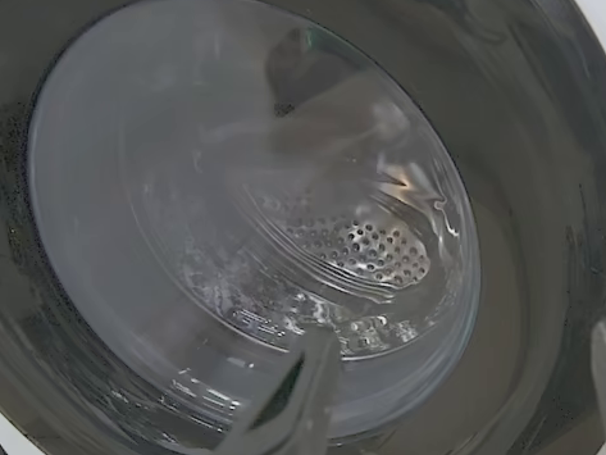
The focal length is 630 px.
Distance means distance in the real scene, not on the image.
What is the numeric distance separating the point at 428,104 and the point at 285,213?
5.92 inches

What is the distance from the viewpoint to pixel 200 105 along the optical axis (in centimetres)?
39.2

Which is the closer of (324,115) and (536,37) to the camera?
(536,37)

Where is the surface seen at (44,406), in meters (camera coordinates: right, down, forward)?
(-0.171, 0.122, 0.474)

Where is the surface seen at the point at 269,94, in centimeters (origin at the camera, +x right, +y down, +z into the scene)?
(-1.7, -7.5, 37.1)

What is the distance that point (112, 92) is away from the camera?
0.399 m

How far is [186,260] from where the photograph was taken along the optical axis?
0.448 meters

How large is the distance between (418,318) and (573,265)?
5.04 inches

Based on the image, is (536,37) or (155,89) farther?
(155,89)

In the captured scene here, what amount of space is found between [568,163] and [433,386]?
0.167 meters

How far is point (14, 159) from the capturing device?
42.9cm

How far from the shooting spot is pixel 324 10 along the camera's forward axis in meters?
0.293

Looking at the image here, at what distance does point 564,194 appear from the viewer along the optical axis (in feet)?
0.862

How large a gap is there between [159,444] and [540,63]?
1.172 ft

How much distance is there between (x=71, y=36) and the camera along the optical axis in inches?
14.75

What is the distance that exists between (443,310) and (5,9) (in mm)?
283

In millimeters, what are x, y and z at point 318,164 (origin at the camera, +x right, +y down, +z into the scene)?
(10, -37, 386)

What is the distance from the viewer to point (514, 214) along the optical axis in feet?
0.937

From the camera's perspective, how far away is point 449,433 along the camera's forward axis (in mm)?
355

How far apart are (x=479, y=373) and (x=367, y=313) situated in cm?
9.7
